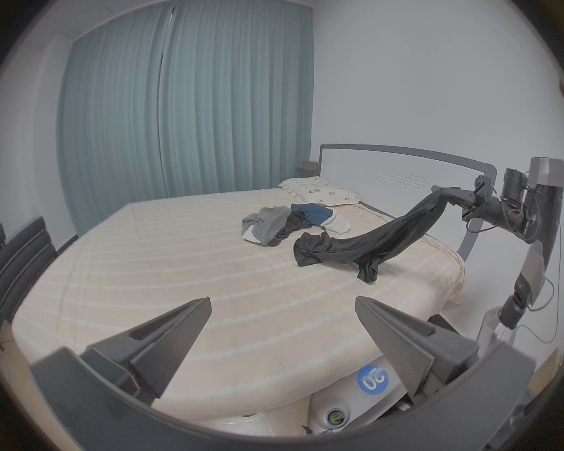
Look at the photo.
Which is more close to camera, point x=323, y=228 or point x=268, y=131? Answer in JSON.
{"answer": "point x=323, y=228"}
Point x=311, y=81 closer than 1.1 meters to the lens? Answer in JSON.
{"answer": false}
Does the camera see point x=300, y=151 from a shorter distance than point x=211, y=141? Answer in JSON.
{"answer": false}
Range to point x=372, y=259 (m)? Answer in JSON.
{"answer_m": 0.44}
